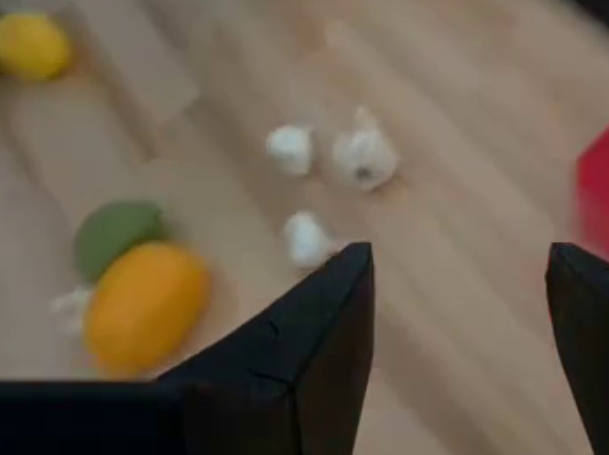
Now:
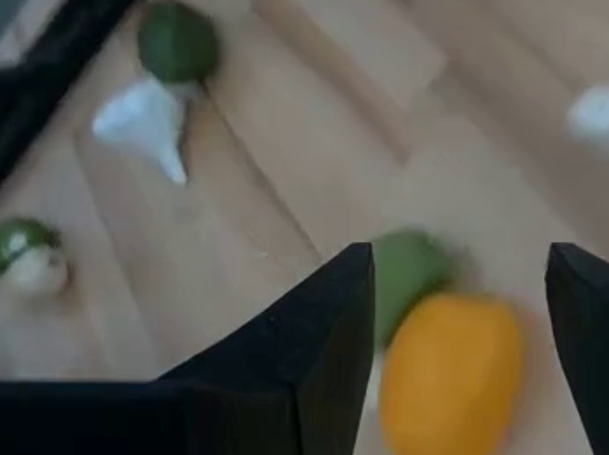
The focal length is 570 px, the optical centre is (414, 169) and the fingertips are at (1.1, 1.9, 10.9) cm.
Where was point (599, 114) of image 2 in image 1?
[283, 142]
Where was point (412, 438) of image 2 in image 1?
[109, 340]
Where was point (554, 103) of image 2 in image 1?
[262, 133]
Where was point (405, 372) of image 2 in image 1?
[110, 296]
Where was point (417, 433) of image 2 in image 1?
[110, 334]
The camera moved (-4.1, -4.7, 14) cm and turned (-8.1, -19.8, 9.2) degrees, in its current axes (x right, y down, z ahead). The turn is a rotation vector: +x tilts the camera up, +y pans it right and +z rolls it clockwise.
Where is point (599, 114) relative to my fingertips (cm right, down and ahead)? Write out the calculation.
Same point in image 1: (283, 142)
Lens distortion: small
With the camera's turn undone = (283, 142) rotated by (8.1, 19.8, -9.2) degrees = (472, 67)
Disparity in x = 472 - 599 = -127 px
Pixels from centre = 472 - 414 = 58 px
Depth = (focal length * move right - pixels from centre * move ahead) / disparity = (570 * (-4.1) - 58 * 14) / (-127) = (-2337 - 812) / (-127) = -3149 / (-127) = 24.8 cm
Right of the camera = (x - centre x) * depth / focal length = (599 - 414) * 24.8 / 570 = 8.0 cm
Down from the camera = (y - centre y) * depth / focal length = (114 - 169) * 24.8 / 570 = -2.4 cm
From the fingertips = (right, down, depth) - fingertips = (8.0, -2.4, 24.8) - (1.1, 1.9, 10.9) = (6.9, -4.3, 13.9) cm
If I closed now, would that point be between the fingertips? no
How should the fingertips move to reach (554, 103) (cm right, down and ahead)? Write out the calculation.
Same point in image 1: (262, 133)
Lens distortion: small
With the camera's turn undone = (262, 133) rotated by (8.1, 19.8, -9.2) degrees = (451, 62)
Disparity in x = 451 - 554 = -103 px
Pixels from centre = 451 - 414 = 37 px
Depth = (focal length * move right - pixels from centre * move ahead) / disparity = (570 * (-4.1) - 37 * 14) / (-103) = (-2337 - 518) / (-103) = -2855 / (-103) = 27.7 cm
Right of the camera = (x - centre x) * depth / focal length = (554 - 414) * 27.7 / 570 = 6.8 cm
Down from the camera = (y - centre y) * depth / focal length = (103 - 169) * 27.7 / 570 = -3.2 cm
From the fingertips = (right, down, depth) - fingertips = (6.8, -3.2, 27.7) - (1.1, 1.9, 10.9) = (5.7, -5.1, 16.8) cm
If I closed now, would that point be between the fingertips? no
